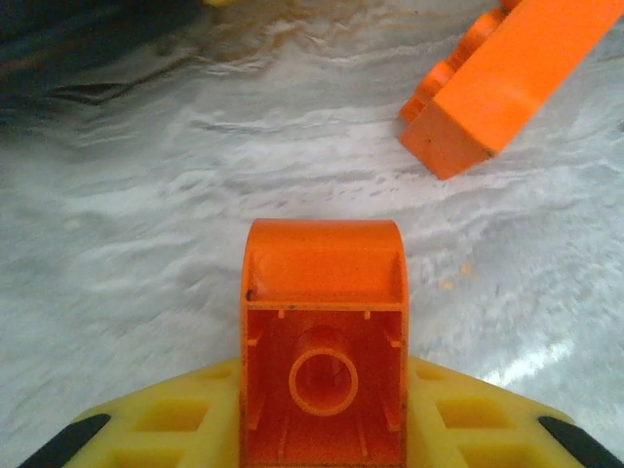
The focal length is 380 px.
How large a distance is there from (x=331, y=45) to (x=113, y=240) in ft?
0.28

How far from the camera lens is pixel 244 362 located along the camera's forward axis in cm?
7.1

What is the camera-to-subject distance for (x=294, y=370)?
0.232 ft

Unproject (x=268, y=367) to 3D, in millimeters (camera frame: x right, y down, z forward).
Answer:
(-10, 27, 78)

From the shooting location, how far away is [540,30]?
84mm

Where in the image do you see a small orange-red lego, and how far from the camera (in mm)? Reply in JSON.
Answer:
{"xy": [324, 331], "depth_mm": 74}

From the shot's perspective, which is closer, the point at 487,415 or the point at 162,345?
the point at 487,415

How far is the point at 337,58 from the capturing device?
0.11m

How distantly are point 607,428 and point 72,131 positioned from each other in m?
0.18

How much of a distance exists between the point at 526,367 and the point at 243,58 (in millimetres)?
125

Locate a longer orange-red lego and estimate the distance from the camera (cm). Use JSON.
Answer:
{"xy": [492, 84], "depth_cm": 8.3}

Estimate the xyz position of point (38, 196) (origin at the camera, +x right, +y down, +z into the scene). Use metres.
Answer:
(-0.081, -0.011, 0.109)

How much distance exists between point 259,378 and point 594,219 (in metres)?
0.11

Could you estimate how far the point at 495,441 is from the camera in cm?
5.7

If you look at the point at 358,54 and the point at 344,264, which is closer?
the point at 344,264

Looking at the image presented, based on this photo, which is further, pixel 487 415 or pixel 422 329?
pixel 422 329

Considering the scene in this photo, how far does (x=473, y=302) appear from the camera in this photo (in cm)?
11.3

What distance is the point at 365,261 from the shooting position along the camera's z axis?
72mm

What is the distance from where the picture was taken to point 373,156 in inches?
4.47
